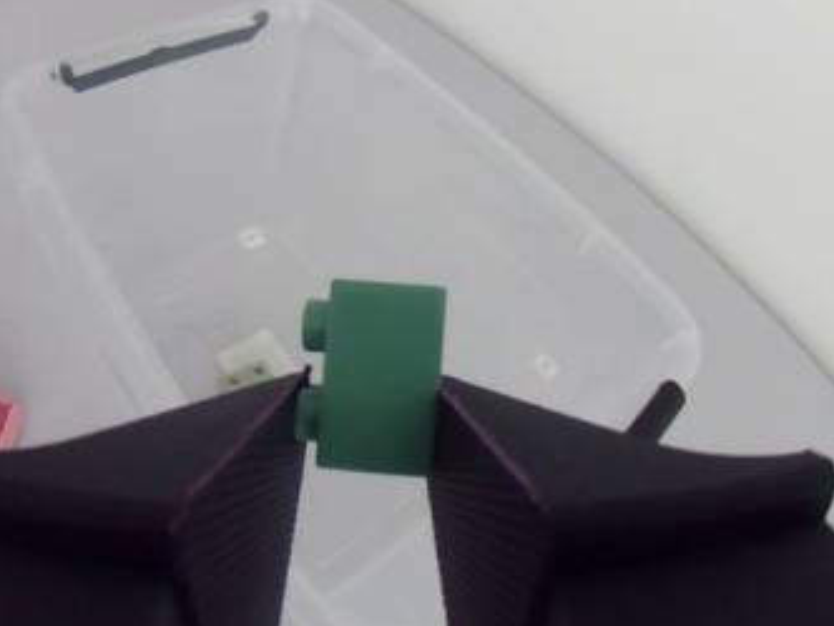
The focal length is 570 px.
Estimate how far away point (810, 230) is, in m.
0.431
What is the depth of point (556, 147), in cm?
56.8
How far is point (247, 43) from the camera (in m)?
0.303
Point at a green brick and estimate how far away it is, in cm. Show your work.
Position in the image: (375, 375)
Endpoints: (362, 470), (377, 282)
Size in pixels = sqrt((377 - 362)^2 + (470 - 282)^2) = 189 px
Actual size ≈ 3.4 cm
Depth = focal length * actual size / size in pixels = 570 * 3.4 / 189 = 10.3 cm
